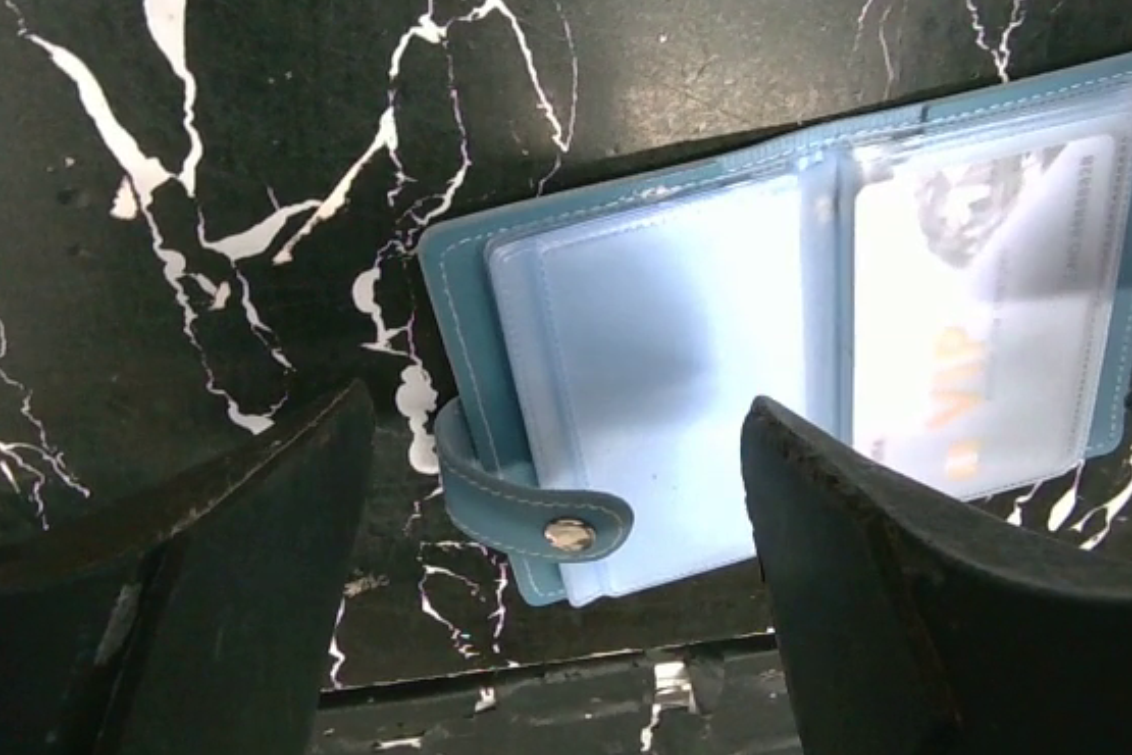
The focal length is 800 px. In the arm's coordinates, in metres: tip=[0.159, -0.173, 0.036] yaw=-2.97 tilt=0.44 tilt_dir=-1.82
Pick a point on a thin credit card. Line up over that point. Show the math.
Thin credit card: at (982, 260)
Going straight down, the gripper lands at: (543, 377)
Gap right in the picture: about 0.091 m
Gap up in the picture: about 0.020 m
Picture right, in the arm's axes = (cos(yaw), sin(yaw)) = (cos(-2.97), sin(-2.97)) = (-0.985, -0.171)
Picture up, in the arm's axes = (-sin(yaw), cos(yaw)) = (0.171, -0.985)
Move = gap right * picture right + gap up * picture up = 0.091 * (-0.985, -0.171) + 0.020 * (0.171, -0.985) = (-0.086, -0.035) m
Target = tip + move = (0.159, -0.173) + (-0.086, -0.035) = (0.073, -0.208) m
Length of the move = sqrt((-0.086)^2 + (-0.035)^2) = 0.093 m
Lined up before moving (within 0.02 m)? 0.093 >= 0.02, so no
